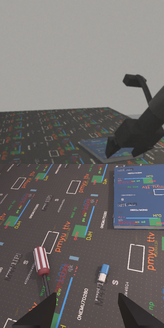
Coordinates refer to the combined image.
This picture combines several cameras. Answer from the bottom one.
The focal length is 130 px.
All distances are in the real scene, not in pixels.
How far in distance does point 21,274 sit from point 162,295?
0.957ft

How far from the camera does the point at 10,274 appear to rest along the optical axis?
0.305m

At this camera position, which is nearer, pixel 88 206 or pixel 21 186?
pixel 88 206

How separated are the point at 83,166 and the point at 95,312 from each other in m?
0.464

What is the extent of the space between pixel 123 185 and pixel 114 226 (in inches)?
5.43

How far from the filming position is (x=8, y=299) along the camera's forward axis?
278mm

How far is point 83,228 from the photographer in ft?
1.116

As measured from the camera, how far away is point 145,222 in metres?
0.303

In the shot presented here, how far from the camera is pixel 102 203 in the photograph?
0.372m

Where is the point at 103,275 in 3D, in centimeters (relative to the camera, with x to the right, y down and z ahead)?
(4.3, 5.9, 26.1)

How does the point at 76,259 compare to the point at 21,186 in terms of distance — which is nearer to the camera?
the point at 76,259

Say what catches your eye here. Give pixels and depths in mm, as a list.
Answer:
- screwdriver [42,266]: 277 mm
- book [146,199]: 336 mm
- plug [104,272]: 262 mm

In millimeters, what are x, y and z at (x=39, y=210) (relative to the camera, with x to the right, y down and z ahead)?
(-126, -105, 395)

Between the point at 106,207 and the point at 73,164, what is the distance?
25.0 centimetres

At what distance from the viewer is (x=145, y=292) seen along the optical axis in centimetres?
24.6

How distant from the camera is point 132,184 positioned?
0.369 meters

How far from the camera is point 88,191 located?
406mm

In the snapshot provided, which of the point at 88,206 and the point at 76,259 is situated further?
the point at 88,206
